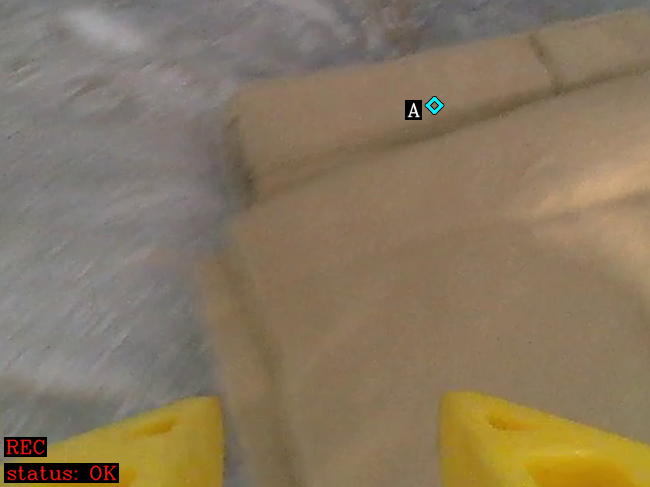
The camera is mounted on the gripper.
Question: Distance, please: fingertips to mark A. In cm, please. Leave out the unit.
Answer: 15

